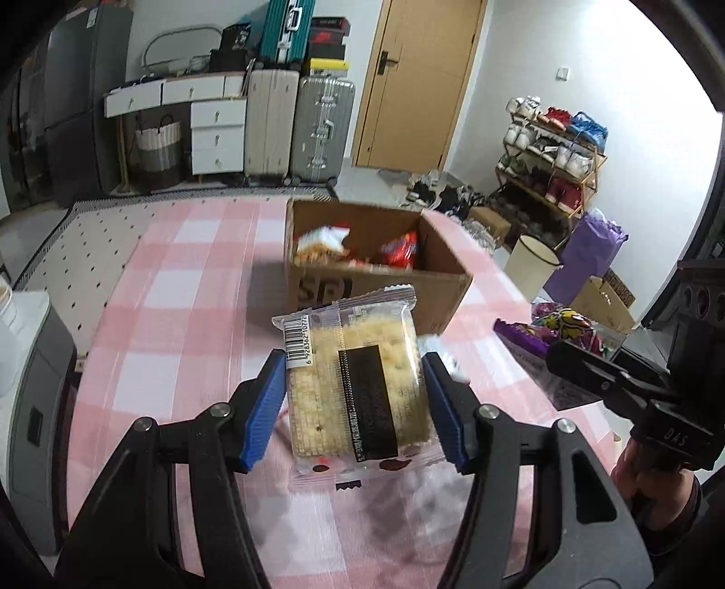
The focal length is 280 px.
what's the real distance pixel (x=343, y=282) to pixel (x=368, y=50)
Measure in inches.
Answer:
119.4
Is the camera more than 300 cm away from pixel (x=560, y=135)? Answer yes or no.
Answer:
no
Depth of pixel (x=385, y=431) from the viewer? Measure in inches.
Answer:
4.1
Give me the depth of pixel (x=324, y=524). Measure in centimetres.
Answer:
21.2
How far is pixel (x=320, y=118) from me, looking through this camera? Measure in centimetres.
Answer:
204.2
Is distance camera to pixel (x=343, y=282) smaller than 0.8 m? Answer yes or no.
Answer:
yes
